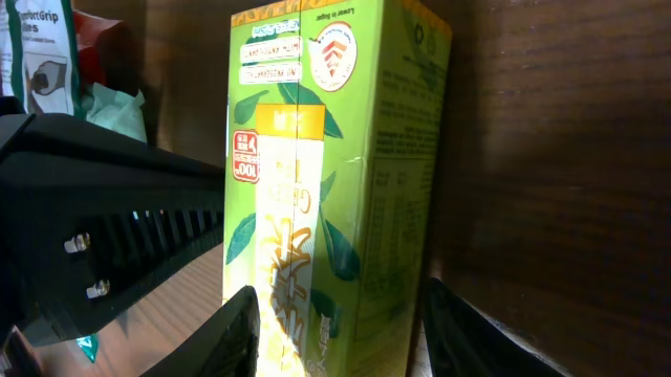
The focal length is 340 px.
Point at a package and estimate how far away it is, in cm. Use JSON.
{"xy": [339, 62], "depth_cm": 7.5}
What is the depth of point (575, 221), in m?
0.083
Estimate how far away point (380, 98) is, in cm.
7.2
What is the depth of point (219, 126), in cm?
17.3
